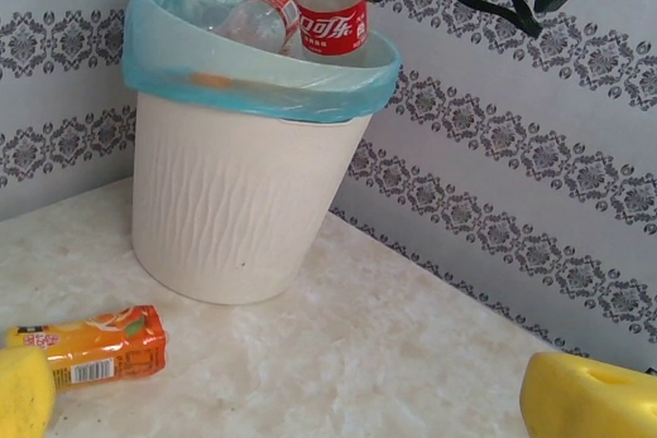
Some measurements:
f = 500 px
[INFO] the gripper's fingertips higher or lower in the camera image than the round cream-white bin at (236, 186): Lower
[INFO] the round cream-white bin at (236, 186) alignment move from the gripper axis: Left: 47 mm, then down: 128 mm
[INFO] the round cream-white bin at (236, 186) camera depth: 469 mm
